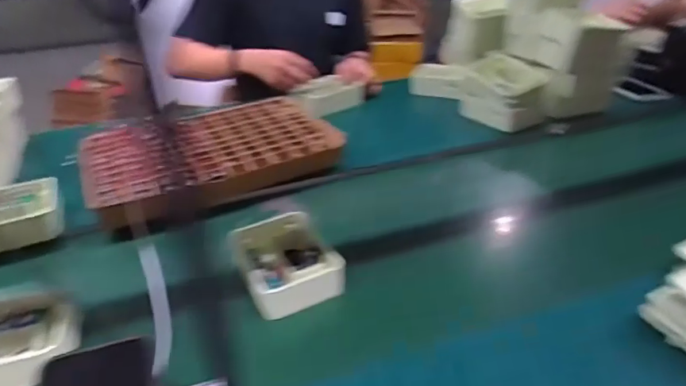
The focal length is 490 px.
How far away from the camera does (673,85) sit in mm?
1083

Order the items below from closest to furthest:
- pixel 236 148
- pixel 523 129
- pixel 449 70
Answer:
pixel 236 148, pixel 523 129, pixel 449 70

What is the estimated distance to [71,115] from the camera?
2.172 metres

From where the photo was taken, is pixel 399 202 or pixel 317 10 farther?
pixel 317 10

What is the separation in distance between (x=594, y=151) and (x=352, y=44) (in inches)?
27.10

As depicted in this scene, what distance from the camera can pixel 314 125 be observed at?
0.935 meters

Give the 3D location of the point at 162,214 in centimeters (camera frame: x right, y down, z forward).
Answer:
(-28.5, 3.3, 77.9)

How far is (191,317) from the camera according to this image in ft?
2.238

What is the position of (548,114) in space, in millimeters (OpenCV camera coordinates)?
(418, -159, 1005)

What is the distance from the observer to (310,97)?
1082mm

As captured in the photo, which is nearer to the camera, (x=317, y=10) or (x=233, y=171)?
(x=233, y=171)

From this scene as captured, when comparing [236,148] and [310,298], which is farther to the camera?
[236,148]

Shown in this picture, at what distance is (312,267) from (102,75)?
1.930 m

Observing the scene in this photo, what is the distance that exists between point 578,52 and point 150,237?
0.871 metres

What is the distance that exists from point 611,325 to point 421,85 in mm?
717

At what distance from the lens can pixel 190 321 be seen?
680mm

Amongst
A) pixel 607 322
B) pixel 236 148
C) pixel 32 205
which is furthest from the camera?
pixel 236 148

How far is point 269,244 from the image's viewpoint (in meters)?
0.667

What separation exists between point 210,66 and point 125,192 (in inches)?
18.51

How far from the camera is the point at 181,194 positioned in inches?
30.55

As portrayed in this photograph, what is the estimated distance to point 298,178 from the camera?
0.859 meters

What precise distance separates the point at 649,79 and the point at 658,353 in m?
0.878

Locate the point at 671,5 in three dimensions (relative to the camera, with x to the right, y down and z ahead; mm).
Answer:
(918, -525, 1380)
